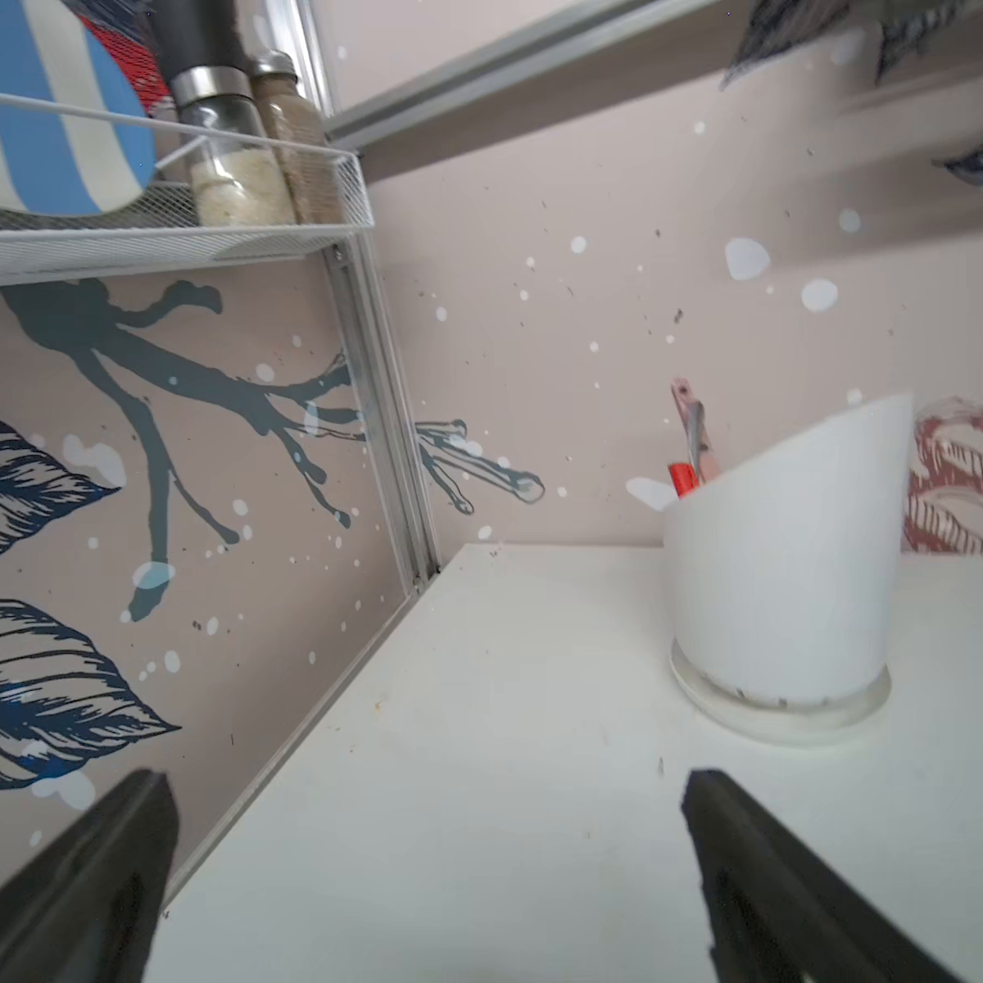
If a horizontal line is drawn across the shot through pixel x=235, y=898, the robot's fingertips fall above it.
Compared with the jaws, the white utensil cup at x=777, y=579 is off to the right.
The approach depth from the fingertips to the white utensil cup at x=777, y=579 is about 0.165 m.
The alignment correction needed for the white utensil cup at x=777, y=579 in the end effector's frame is 0.175 m to the right and 0.080 m down.
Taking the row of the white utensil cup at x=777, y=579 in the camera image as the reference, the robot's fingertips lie below it.
